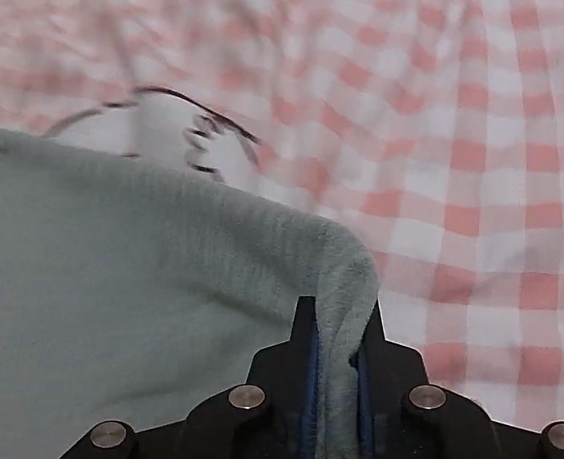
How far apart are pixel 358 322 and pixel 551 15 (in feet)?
0.790

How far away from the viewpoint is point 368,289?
0.110 m

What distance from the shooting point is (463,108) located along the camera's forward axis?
0.210 m

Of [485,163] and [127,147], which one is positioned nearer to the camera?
[485,163]

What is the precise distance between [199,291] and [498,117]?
165 mm

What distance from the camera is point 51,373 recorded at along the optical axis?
19.5cm

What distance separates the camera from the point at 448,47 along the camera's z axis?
228 mm

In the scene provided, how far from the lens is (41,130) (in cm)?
30.7

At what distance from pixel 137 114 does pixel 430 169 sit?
178 millimetres

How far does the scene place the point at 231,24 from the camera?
0.260m

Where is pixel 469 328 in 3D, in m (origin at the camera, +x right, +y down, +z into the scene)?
(0.072, 0.040, 0.161)

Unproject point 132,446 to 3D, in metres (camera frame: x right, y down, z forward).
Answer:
(-0.027, 0.039, 0.070)

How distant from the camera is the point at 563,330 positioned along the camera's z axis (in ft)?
0.480

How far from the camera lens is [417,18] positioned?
24.0cm

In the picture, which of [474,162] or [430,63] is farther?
[430,63]

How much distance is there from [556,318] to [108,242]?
0.200m

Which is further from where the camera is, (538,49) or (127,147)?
(127,147)
